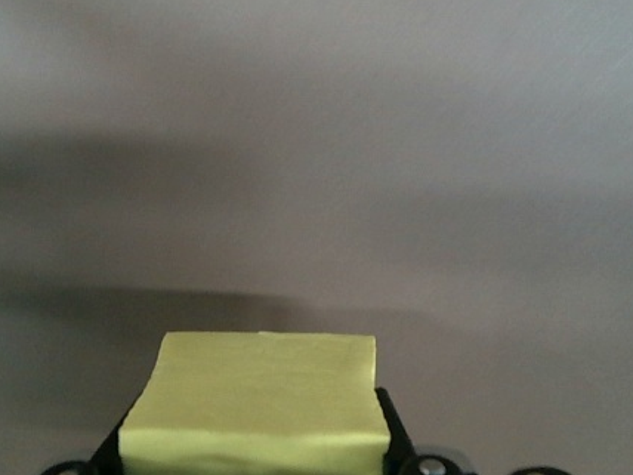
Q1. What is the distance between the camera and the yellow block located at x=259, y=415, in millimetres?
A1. 132 mm

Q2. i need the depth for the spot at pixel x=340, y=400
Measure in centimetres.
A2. 14.1 cm

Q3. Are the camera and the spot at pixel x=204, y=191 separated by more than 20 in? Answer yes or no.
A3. no

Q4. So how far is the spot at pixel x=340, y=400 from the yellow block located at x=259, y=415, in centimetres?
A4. 2.1 cm

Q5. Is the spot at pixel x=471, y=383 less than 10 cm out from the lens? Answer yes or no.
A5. no

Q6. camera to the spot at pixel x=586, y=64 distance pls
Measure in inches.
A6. 8.6 in

